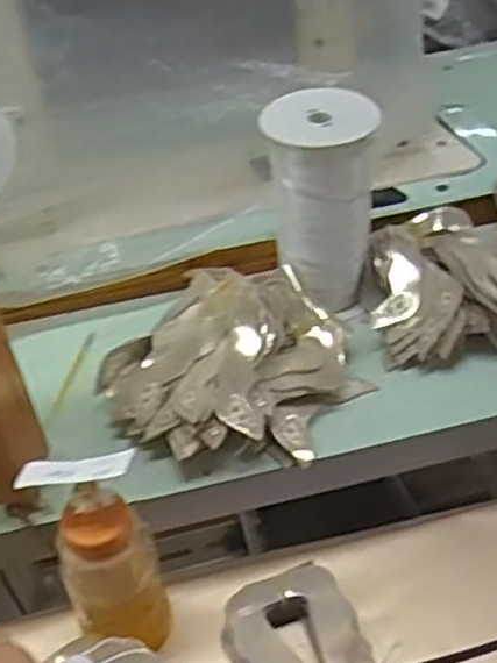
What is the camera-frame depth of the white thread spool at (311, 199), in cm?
59.3
